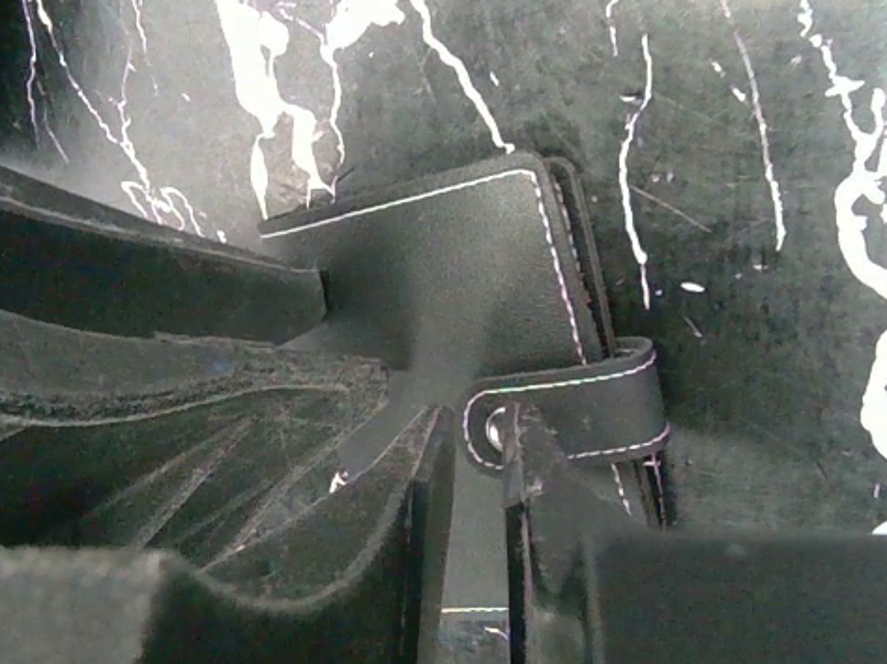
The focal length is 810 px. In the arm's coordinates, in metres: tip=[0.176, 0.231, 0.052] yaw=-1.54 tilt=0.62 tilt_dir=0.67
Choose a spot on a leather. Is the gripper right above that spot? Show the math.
Leather: pixel (599, 401)
Spot straight below the gripper: (521, 371)
Offset right in the picture ~ 0.018 m
Offset up in the picture ~ -0.003 m
Picture right, in the arm's axes = (cos(yaw), sin(yaw)) = (cos(-1.54), sin(-1.54)) = (0.031, -1.000)
Picture up, in the arm's axes = (-sin(yaw), cos(yaw)) = (1.000, 0.031)
Move = offset right * picture right + offset up * picture up = 0.018 * (0.031, -1.000) + (-0.003) * (1.000, 0.031) = (-0.002, -0.018) m
Target = tip + move = (0.176, 0.231) + (-0.002, -0.018) = (0.174, 0.213) m
Length of the move = sqrt((-0.002)**2 + (-0.018)**2) = 0.018 m
Lined up (within 0.02 m)? 0.018 < 0.02, so yes
